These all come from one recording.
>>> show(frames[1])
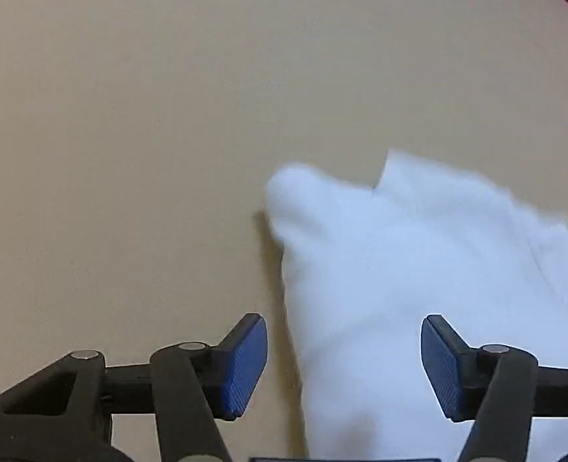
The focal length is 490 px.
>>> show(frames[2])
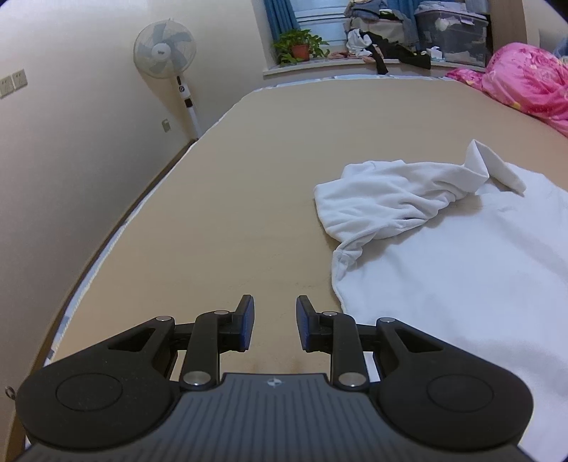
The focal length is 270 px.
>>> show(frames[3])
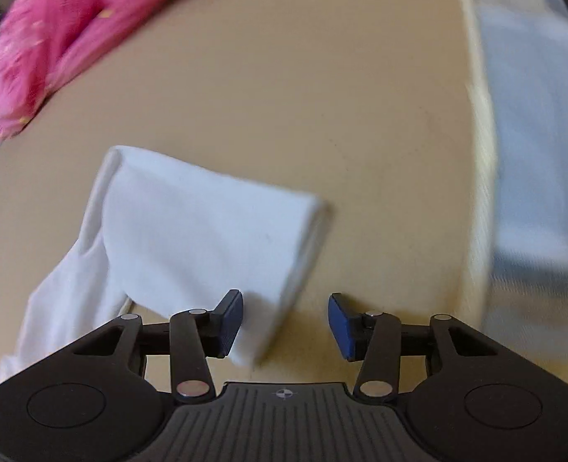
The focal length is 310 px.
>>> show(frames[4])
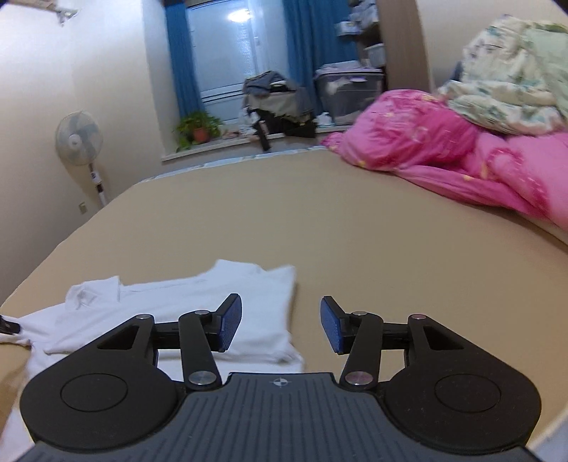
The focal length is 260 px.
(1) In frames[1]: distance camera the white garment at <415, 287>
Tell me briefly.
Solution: It's 279 millimetres away.
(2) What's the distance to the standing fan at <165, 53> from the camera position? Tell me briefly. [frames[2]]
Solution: About 1337 millimetres from the camera.
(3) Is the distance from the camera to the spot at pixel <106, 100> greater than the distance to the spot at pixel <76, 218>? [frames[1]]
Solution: Yes
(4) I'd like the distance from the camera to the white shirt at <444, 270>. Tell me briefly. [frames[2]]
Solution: 233 millimetres, roughly.
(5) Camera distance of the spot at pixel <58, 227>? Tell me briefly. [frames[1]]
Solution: I'd say 298 millimetres.
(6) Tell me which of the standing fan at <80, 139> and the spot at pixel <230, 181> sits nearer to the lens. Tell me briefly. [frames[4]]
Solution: Should be the spot at pixel <230, 181>.
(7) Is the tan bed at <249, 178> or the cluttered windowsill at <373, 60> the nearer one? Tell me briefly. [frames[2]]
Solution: The tan bed is nearer the lens.
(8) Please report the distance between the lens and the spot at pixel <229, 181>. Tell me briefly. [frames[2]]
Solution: Approximately 502 millimetres.
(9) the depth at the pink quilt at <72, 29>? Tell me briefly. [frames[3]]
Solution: Maybe 515 millimetres.
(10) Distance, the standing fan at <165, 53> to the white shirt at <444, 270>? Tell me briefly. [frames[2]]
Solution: About 1908 millimetres apart.
